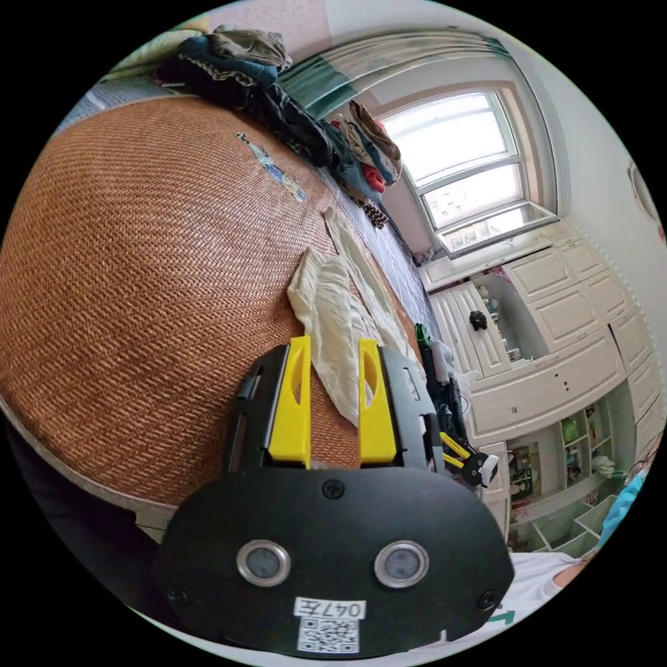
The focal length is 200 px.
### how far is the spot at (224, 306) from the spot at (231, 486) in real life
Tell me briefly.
6.2 inches

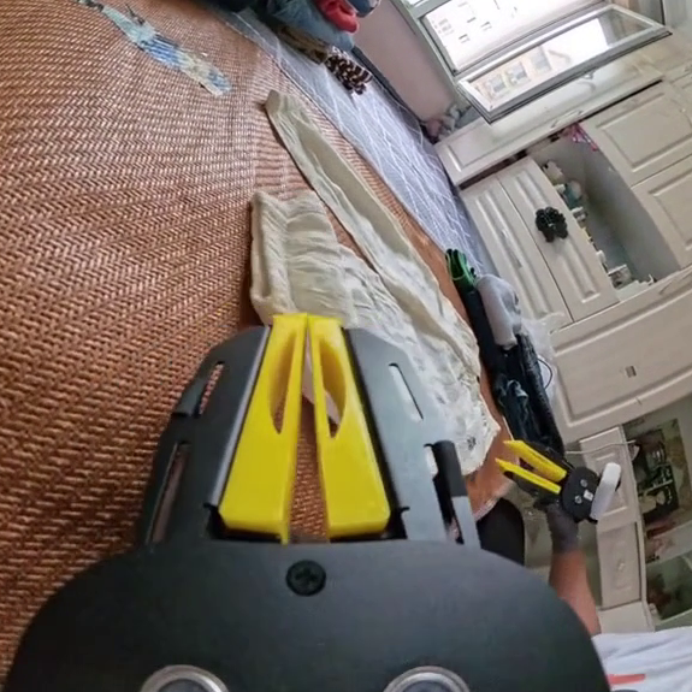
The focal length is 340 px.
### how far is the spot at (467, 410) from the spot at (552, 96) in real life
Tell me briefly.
108.4 inches

